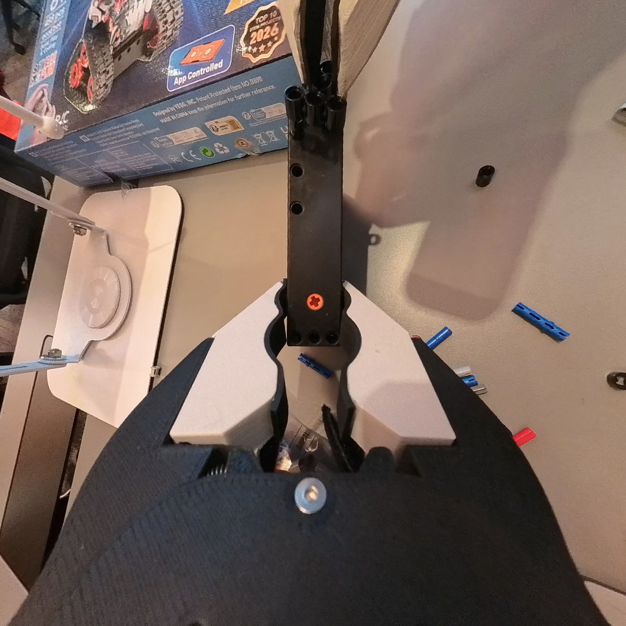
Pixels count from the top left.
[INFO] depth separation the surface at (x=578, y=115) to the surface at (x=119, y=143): 8.7 centimetres.
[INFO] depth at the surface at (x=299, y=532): 4.5 centimetres.
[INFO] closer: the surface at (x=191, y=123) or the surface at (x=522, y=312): The surface at (x=522, y=312).
